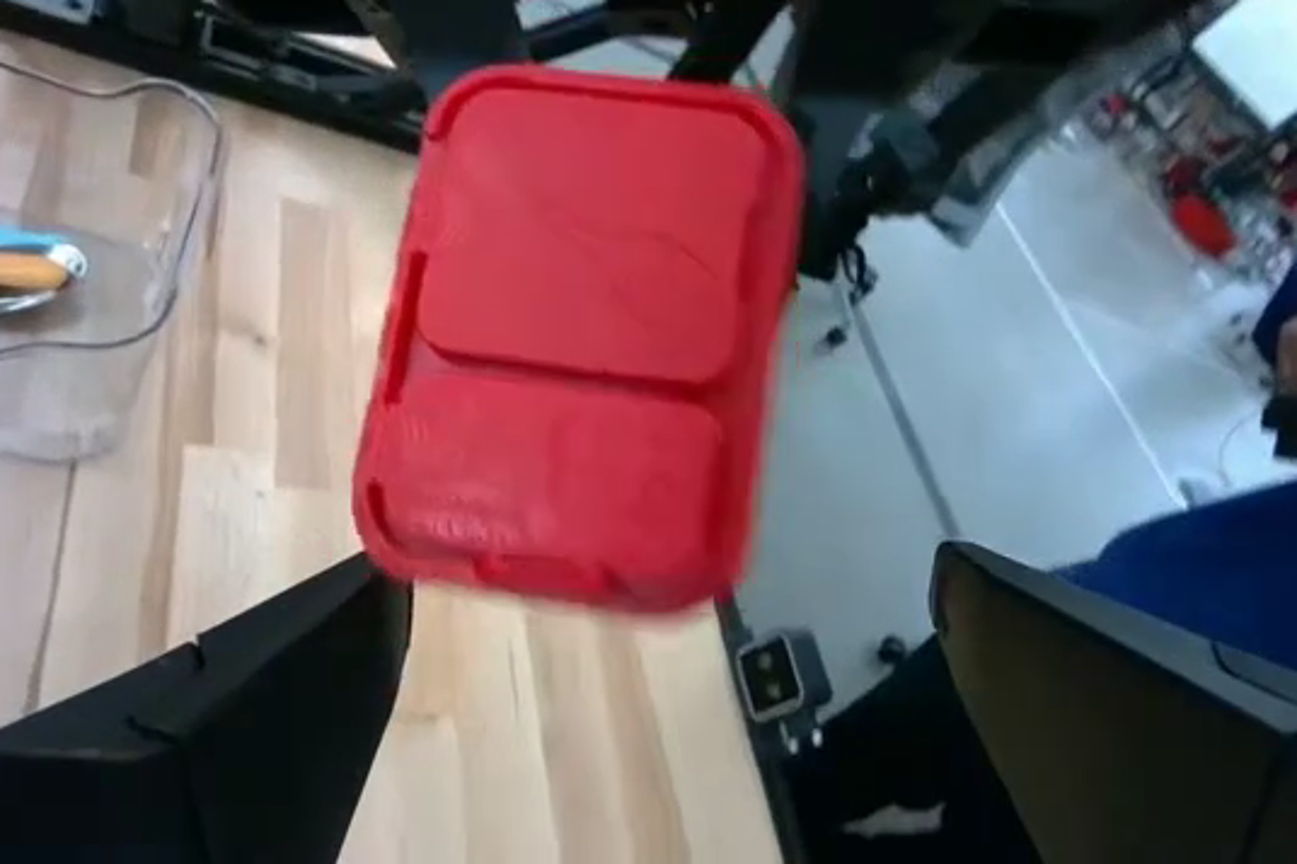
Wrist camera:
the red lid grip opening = 4.5 cm
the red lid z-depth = 9.0 cm
